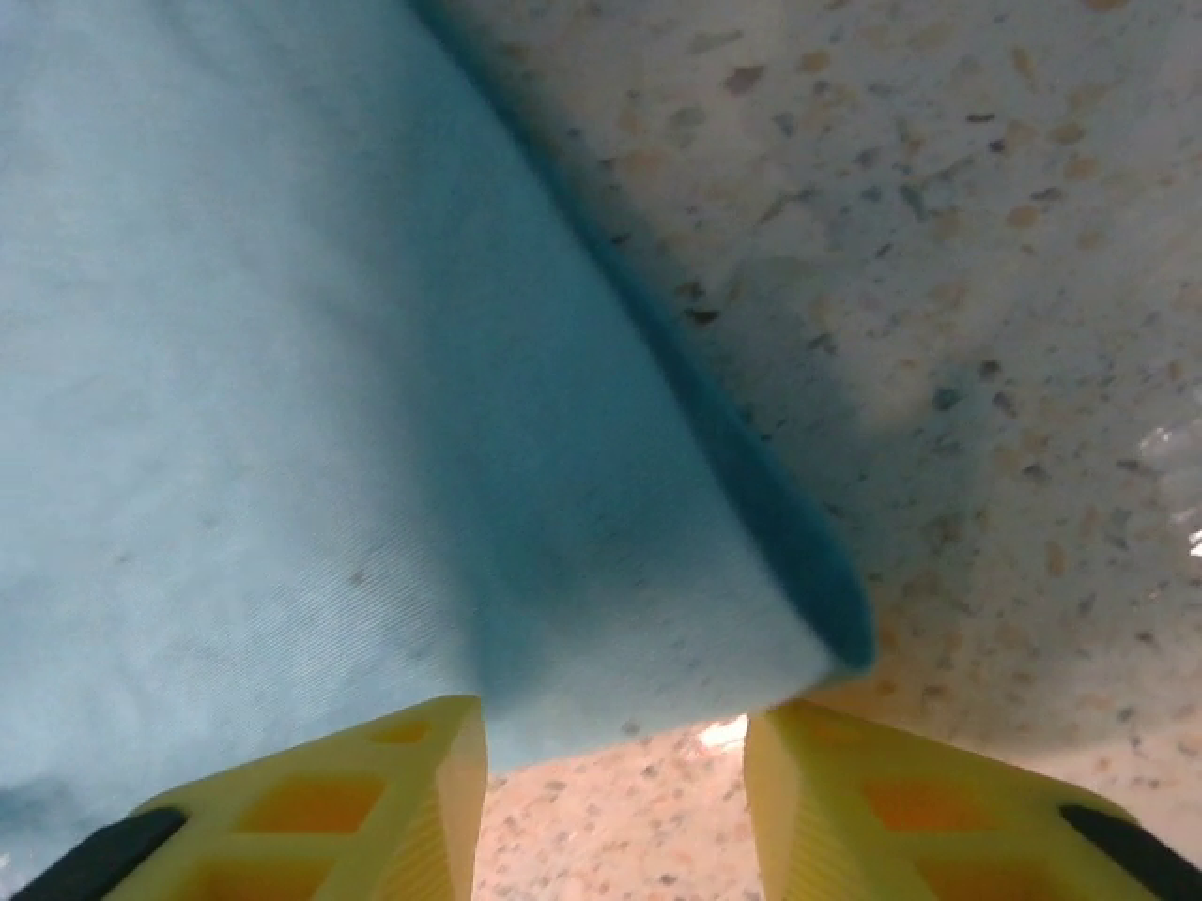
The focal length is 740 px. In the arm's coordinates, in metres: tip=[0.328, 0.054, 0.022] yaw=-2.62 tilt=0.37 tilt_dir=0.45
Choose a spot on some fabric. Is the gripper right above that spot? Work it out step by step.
Fabric: pixel (357, 449)
Going straight down, the gripper lands at: (639, 682)
Gap right in the image ≈ -0.041 m
Gap up in the image ≈ 0.029 m
Image right, in the arm's axes = (cos(yaw), sin(yaw)) = (cos(-2.62), sin(-2.62)) = (-0.867, -0.498)
Image up, in the arm's axes = (-sin(yaw), cos(yaw)) = (0.498, -0.867)
Move = gap right × image right + gap up × image up = -0.041 × (-0.867, -0.498) + 0.029 × (0.498, -0.867) = (0.050, -0.005) m
Goal = tip + move = (0.328, 0.054) + (0.050, -0.005) = (0.378, 0.049) m
Distance to move = √(0.050² + (-0.005)²) = 0.050 m
Lined up (within 0.02 m)? 0.050 ≥ 0.02, so no
